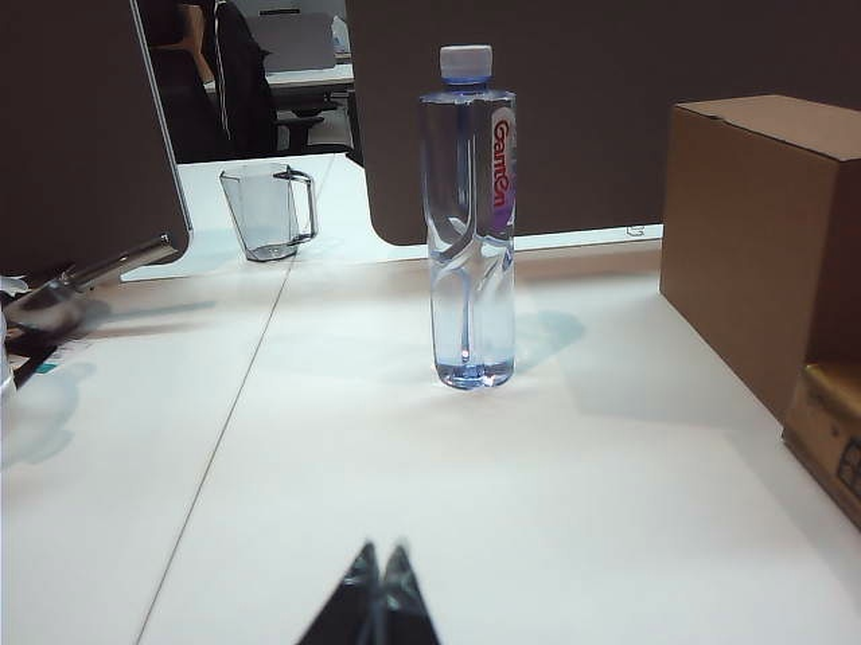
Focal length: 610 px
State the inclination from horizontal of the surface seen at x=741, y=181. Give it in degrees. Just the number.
88
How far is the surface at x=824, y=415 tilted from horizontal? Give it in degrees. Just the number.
83
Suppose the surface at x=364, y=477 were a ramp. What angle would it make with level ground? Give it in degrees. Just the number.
0
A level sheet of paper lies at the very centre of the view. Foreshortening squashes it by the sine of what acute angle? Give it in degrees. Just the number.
26
